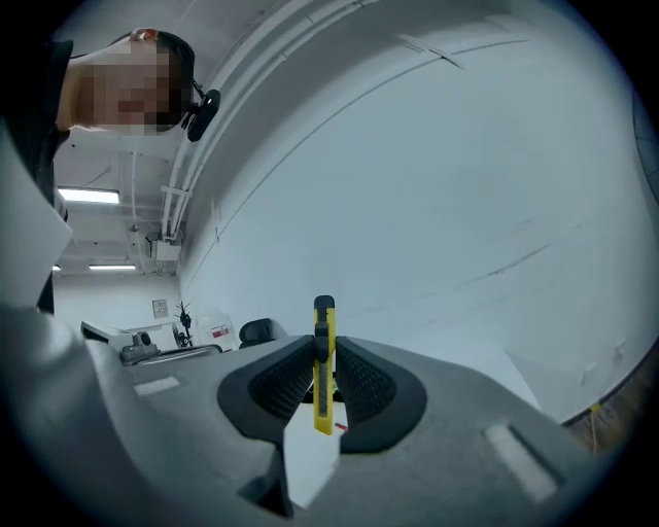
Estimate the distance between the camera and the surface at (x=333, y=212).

30.0 inches

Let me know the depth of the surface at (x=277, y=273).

39.5 inches

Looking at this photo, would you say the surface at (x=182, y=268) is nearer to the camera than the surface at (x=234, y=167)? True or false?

False

